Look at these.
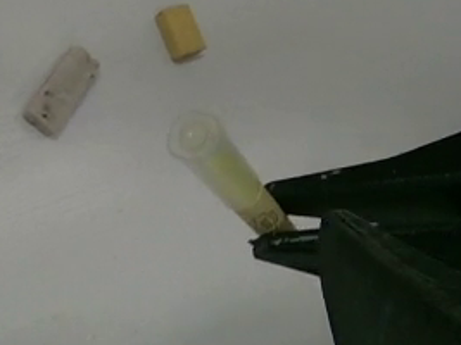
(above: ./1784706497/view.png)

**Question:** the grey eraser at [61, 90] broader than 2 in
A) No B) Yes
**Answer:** A

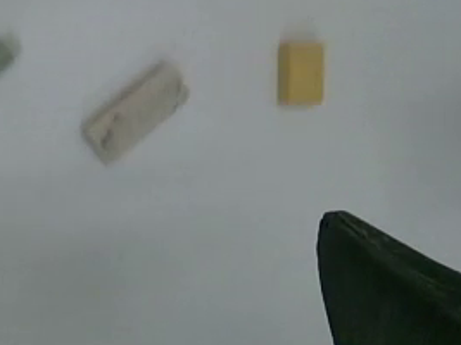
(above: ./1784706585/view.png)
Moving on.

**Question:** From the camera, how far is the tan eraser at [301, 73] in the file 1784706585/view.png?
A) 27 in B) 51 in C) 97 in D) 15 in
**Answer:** D

